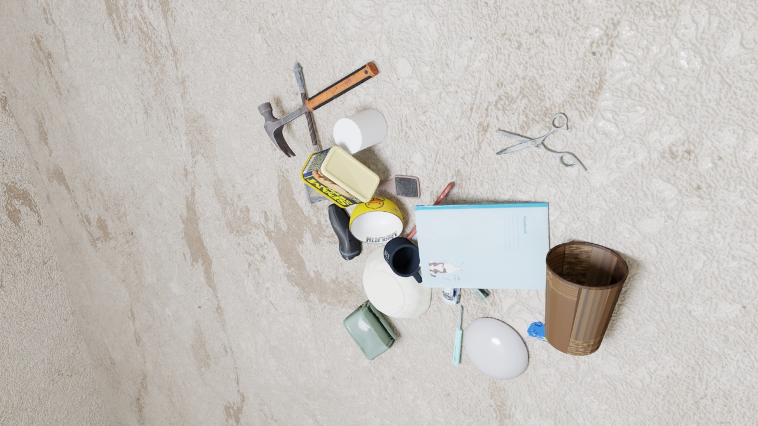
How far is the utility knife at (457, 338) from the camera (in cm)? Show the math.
Edge pixels: (462, 306), (456, 365)
True size across the view ~ 13.4 cm
Apparent size = sqrt((462 - 456)**2 + (365 - 306)**2) = 59 px
Focal length ~ 540 px
Distance from the camera = focal length * true size / apparent size = 540 * 13.4 / 59 = 122.6 cm
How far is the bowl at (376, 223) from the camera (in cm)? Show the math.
Edge pixels: (349, 221), (403, 221)
True size across the view ~ 11.8 cm
Apparent size = 403 - 349 = 54 px
Distance from the camera = focal length * true size / apparent size = 540 * 11.8 / 54 = 118.0 cm
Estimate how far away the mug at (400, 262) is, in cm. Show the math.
Edge pixels: (402, 237), (402, 277)
True size across the view ~ 8.6 cm
Apparent size = 277 - 237 = 40 px
Distance from the camera = focal length * true size / apparent size = 540 * 8.6 / 40 = 116.1 cm
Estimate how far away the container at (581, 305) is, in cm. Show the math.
Edge pixels: (585, 241), (585, 355)
True size across the view ~ 20.1 cm
Apparent size = 355 - 241 = 114 px
Distance from the camera = focal length * true size / apparent size = 540 * 20.1 / 114 = 95.2 cm
